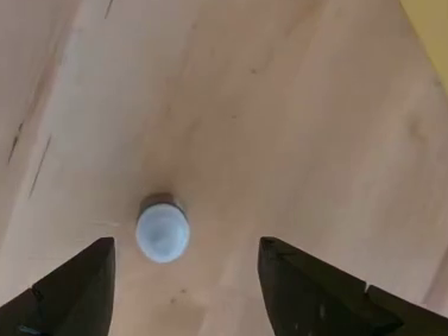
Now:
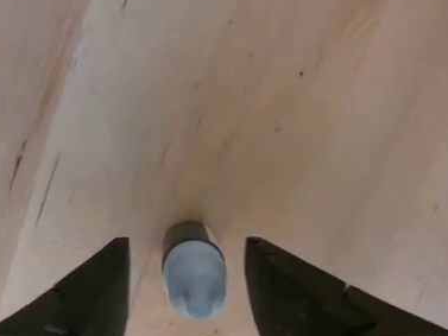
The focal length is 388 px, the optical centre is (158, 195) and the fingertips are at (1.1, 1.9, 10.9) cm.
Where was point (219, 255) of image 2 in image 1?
[182, 216]
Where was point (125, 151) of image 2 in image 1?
[107, 134]
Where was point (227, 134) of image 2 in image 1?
[192, 121]
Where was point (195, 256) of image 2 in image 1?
[162, 216]
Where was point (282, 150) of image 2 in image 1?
[237, 134]
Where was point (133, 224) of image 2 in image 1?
[112, 197]
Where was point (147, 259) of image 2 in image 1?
[125, 228]
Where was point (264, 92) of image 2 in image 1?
[223, 86]
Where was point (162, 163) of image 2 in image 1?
[138, 144]
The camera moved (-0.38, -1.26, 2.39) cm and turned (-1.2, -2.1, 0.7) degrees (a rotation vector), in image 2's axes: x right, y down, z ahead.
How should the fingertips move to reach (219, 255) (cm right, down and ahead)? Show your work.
In image 1: (182, 216)
Lens distortion: small
With the camera's turn undone = (182, 216) rotated by (1.2, 2.1, -0.7) degrees = (196, 208)
Shift in y = 208 - 255 = -47 px
Pixels from centre = 208 - 195 = 13 px
Depth = (focal length · move down - pixels from centre · move ahead) / shift = (388 · (-1.26) - 13 · 2.39) / (-47) = (-488.88 - 31.07) / (-47) = -519.95 / (-47) = 11.1 cm
Right of the camera = (x - centre x) · depth / focal length = (219 - 158) · 11.1 / 388 = 1.7 cm
Down from the camera = (y - centre y) · depth / focal length = (255 - 195) · 11.1 / 388 = 1.7 cm
From the fingertips = (right, down, depth) - fingertips = (1.7, 1.7, 11.1) - (1.1, 1.9, 10.9) = (0.6, -0.2, 0.2) cm
Between the fingers? yes
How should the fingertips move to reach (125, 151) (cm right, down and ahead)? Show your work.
In image 1: (107, 134)
Lens distortion: small
With the camera's turn undone = (107, 134) rotated by (1.2, 2.1, -0.7) degrees = (120, 126)
Shift in y = 126 - 151 = -25 px
Pixels from centre = 126 - 195 = -69 px
Depth = (focal length · move down - pixels from centre · move ahead) / shift = (388 · (-1.26) - (-69) · 2.39) / (-25) = (-488.88 - (-164.91)) / (-25) = -323.97 / (-25) = 13.0 cm
Right of the camera = (x - centre x) · depth / focal length = (125 - 158) · 13.0 / 388 = -1.1 cm
Down from the camera = (y - centre y) · depth / focal length = (151 - 195) · 13.0 / 388 = -1.5 cm
From the fingertips = (right, down, depth) - fingertips = (-1.1, -1.5, 13.0) - (1.1, 1.9, 10.9) = (-2.2, -3.4, 2.1) cm
Between the fingers? no
